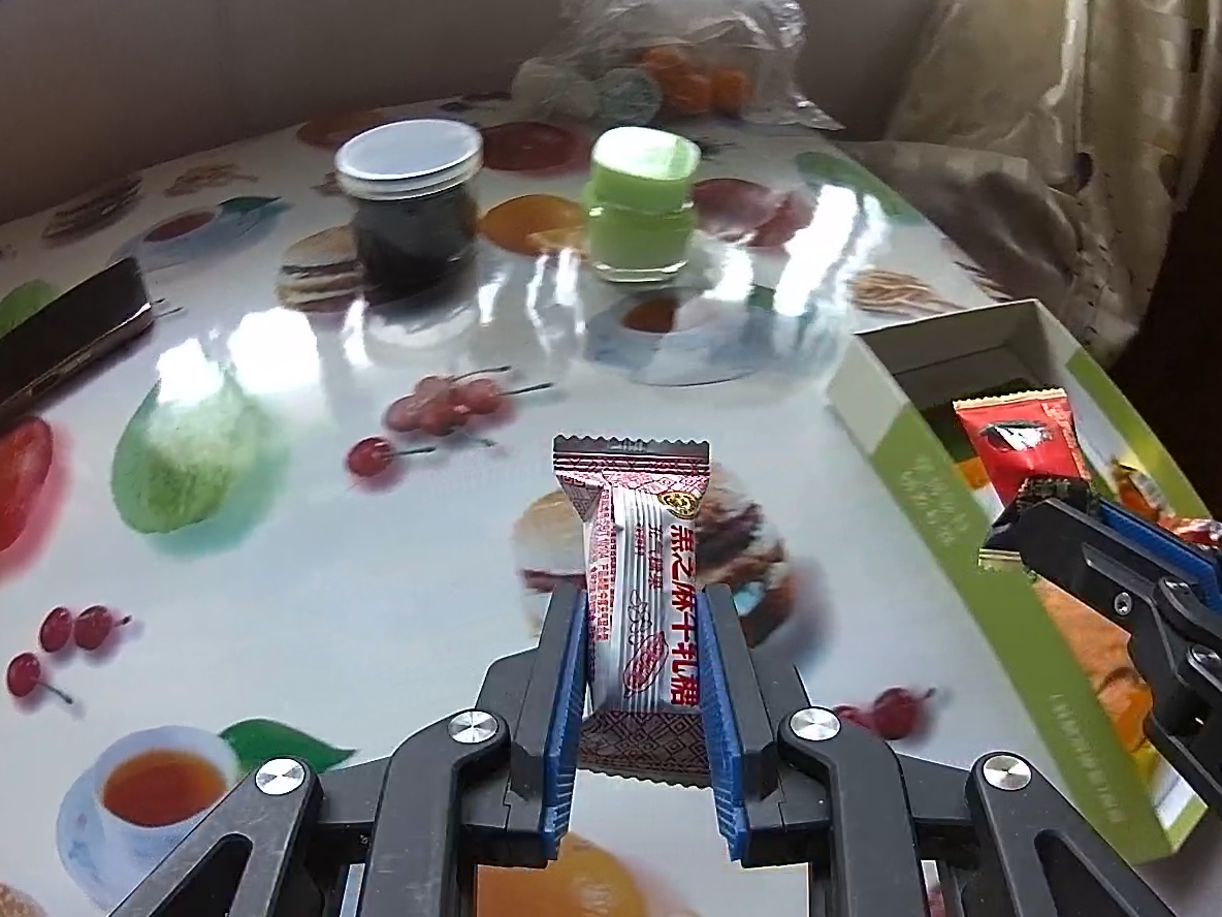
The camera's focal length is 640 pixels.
[request] For someone looking through this camera's viewfinder, is the white lid seen at (411, 153) on their left or right? Format: JSON
[reply] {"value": "left"}
[request] If the white lid seen at (411, 153) were slid straight toward the green jar seen at (642, 206), would it move right or left across the image? Format: JSON
[reply] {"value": "right"}
